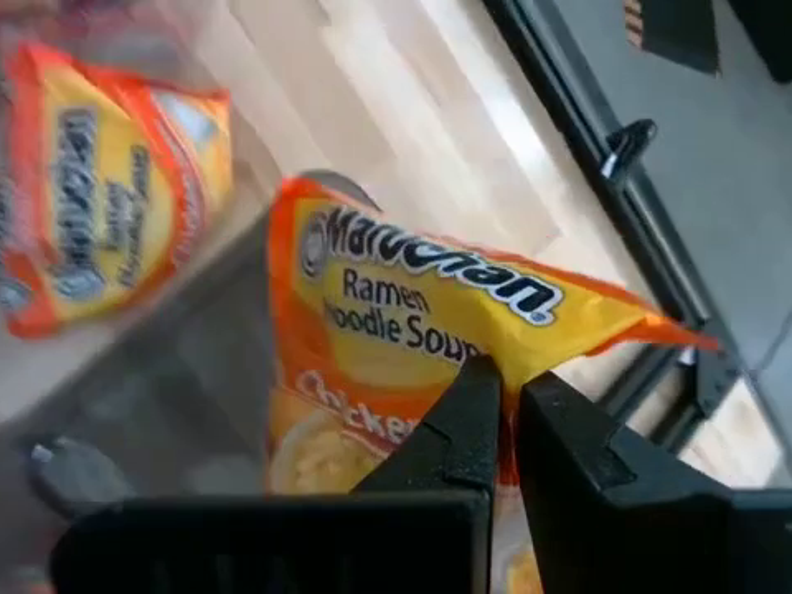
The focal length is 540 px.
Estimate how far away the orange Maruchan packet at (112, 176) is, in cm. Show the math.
Physical span ≈ 11.0 cm
Edges: (96, 313), (126, 72)
Apparent span = √((126 − 96)² + (313 − 72)²) = 243 px
Distance = focal length × physical span ÷ apparent span = 540 × 11.0 ÷ 243 = 24.4 cm
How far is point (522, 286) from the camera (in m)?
0.112
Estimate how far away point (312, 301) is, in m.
0.151
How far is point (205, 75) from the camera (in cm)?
30.7
